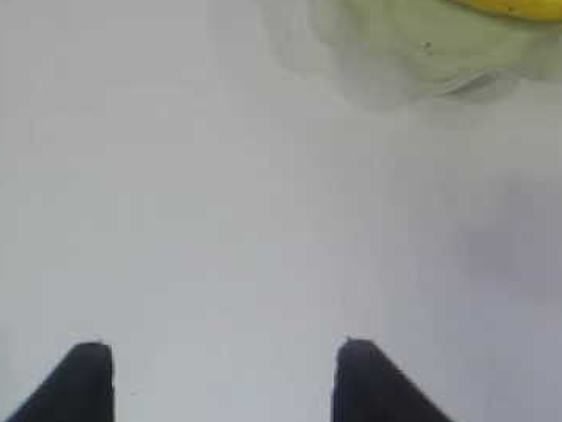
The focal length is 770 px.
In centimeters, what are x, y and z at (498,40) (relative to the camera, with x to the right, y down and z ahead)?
(14.5, -11.5, 53.6)

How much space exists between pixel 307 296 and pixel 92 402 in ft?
1.252

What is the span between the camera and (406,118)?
1.707 feet

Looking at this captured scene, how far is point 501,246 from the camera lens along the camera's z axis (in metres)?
0.477

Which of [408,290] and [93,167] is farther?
[93,167]

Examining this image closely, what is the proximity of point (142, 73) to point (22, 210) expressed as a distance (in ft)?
0.437

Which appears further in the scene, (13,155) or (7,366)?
(13,155)

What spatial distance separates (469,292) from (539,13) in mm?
187

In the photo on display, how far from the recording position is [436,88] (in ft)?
1.676

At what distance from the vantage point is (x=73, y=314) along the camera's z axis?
49.2 cm

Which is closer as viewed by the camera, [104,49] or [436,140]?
[436,140]

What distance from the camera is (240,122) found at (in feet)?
1.758

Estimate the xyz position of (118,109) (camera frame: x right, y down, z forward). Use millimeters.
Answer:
(-118, -74, 553)

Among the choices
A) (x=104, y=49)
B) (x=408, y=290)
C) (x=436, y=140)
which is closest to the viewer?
(x=408, y=290)

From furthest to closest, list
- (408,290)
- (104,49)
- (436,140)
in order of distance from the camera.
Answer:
(104,49) → (436,140) → (408,290)

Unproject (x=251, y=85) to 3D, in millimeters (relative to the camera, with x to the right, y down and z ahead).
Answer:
(-21, -89, 547)

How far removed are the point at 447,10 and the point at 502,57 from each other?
5.3 centimetres

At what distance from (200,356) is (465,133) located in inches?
8.67

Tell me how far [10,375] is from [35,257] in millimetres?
79

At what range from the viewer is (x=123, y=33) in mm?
582

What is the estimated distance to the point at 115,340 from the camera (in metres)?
0.481

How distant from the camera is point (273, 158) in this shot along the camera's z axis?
52.0 cm

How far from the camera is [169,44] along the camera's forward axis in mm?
572
